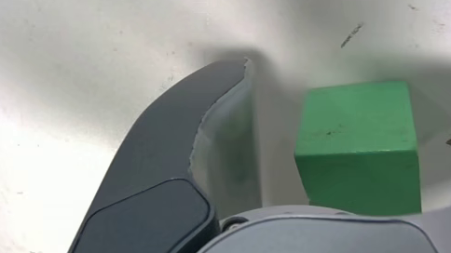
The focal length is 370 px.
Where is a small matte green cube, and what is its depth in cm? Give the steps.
Position in the image: (356, 151)
Edge pixels: (295, 155), (417, 146)
Span in pixels = √((417 - 295)² + (155 - 146)²) = 122 px
True span ≈ 3.7 cm
Depth = focal length × true span / span in pixels = 370 × 3.7 / 122 = 11.2 cm
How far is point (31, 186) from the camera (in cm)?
26.4
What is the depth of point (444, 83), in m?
0.14
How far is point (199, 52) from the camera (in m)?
0.16
